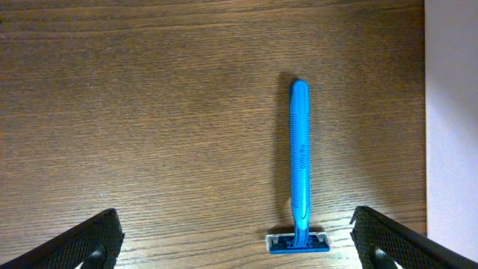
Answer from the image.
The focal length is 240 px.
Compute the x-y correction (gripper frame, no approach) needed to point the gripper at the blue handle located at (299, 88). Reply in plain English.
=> To line the gripper up with the blue handle located at (299, 88) in its own frame, it should move 0.036 m to the right and 0.034 m up.
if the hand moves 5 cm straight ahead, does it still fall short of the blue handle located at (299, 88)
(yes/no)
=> yes
